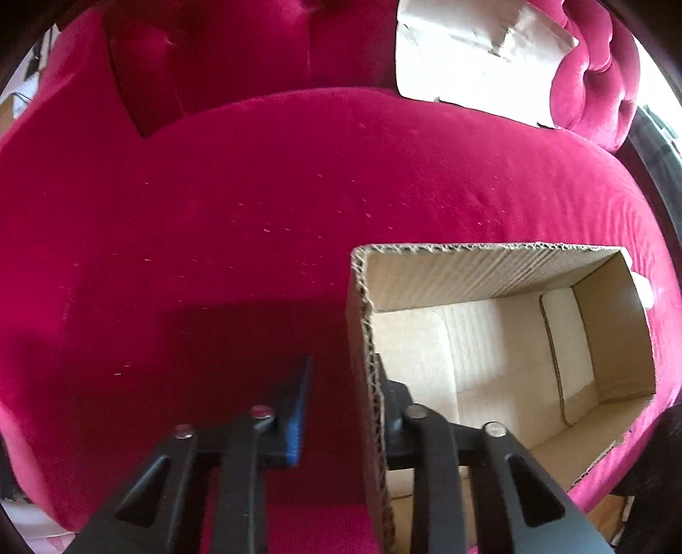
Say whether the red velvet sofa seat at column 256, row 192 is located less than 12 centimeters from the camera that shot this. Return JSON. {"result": false}
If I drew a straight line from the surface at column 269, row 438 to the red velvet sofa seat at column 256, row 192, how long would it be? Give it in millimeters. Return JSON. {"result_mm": 172}
